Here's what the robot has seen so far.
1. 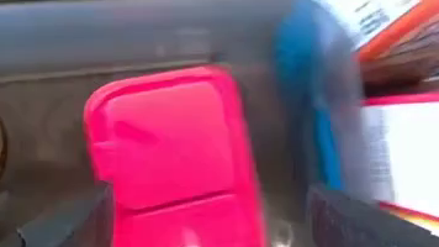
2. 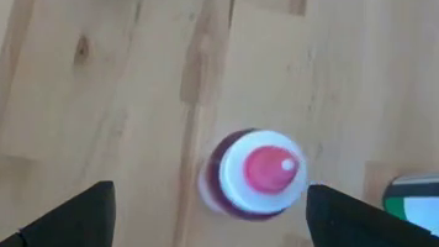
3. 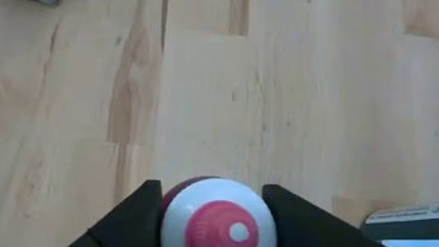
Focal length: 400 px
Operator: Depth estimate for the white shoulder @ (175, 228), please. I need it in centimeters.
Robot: 8.8 centimetres.
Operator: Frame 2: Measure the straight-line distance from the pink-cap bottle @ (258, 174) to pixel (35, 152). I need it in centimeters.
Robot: 14.6 centimetres.
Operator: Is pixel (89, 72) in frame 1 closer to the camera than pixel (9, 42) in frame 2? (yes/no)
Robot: Yes.
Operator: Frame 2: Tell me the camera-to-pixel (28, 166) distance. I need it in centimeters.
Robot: 21.3 centimetres.
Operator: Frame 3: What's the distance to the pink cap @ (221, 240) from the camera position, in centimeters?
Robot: 8.3 centimetres.
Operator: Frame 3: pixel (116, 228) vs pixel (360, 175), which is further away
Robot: Pixel (360, 175).
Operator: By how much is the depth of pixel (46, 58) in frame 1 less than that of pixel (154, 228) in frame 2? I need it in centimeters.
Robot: 2.9 centimetres.
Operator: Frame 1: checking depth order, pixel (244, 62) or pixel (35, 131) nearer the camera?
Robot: Pixel (35, 131).
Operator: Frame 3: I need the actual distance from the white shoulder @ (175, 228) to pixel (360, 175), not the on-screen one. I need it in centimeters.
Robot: 14.1 centimetres.
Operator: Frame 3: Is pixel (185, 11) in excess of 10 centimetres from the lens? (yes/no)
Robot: Yes.
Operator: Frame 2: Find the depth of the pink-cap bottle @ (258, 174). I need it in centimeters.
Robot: 12.7 centimetres.
